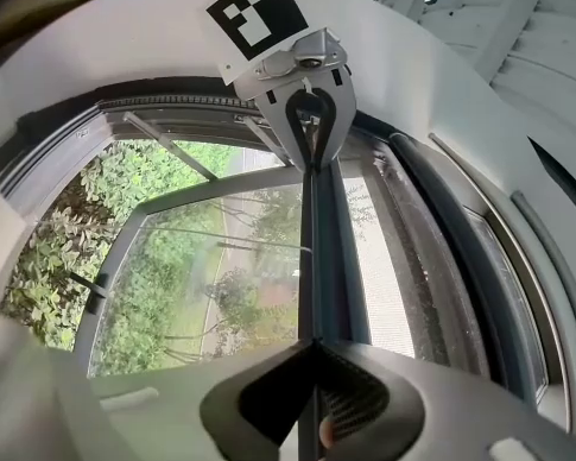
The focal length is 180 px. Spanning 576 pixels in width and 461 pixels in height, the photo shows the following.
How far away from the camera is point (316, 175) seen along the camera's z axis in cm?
19.5

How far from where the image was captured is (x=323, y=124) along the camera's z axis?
7.11 inches

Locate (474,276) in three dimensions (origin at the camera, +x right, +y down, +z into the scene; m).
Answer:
(0.218, 0.049, 0.143)

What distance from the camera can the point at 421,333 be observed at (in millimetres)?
181

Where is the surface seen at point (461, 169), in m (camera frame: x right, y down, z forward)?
(0.339, -0.135, 0.260)

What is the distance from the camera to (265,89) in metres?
0.154

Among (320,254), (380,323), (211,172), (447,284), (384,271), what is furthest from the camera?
(211,172)

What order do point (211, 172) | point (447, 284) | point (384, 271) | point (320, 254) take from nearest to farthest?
point (320, 254) → point (447, 284) → point (384, 271) → point (211, 172)

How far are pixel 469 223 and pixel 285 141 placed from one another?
0.878ft

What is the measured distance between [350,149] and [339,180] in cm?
29.3

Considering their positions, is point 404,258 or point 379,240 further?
point 379,240

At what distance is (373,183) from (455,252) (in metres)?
0.257

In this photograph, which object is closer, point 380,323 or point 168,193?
point 380,323

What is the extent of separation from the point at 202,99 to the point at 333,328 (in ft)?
1.553

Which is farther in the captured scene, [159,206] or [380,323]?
[159,206]

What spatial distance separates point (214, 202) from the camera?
52.2 cm

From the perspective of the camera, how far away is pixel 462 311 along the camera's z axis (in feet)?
0.435

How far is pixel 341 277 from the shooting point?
0.410ft

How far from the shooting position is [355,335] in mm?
102

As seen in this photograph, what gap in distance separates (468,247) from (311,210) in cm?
21.0

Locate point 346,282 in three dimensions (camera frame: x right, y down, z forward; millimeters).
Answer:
(42, 37, 123)

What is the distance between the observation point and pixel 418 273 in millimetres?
214

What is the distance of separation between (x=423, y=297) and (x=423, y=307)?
0.52 inches
